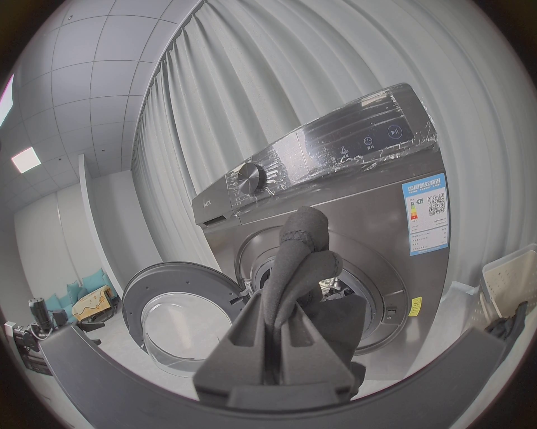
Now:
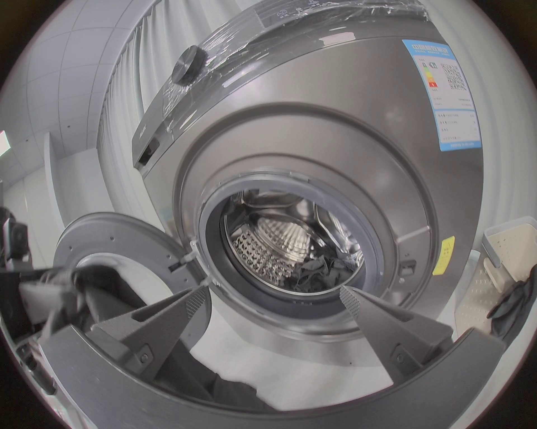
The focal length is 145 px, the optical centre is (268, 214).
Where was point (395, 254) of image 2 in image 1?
[383, 303]
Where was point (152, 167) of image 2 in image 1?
[217, 231]
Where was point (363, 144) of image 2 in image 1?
[362, 251]
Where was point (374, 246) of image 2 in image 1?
[368, 299]
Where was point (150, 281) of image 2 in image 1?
[215, 311]
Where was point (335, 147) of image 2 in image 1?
[347, 251]
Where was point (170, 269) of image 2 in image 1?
[231, 302]
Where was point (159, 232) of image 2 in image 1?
[223, 277]
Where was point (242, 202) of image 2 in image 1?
hidden
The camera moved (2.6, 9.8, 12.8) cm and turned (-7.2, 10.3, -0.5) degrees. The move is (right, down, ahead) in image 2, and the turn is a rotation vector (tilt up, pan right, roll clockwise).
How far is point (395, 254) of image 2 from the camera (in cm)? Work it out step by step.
In image 1: (383, 303)
Lens distortion: too large to triangulate
Estimated depth ≈ 13.7 cm
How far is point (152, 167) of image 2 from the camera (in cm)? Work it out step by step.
In image 1: (217, 231)
Lens distortion: too large to triangulate
Estimated depth ≈ 25.1 cm
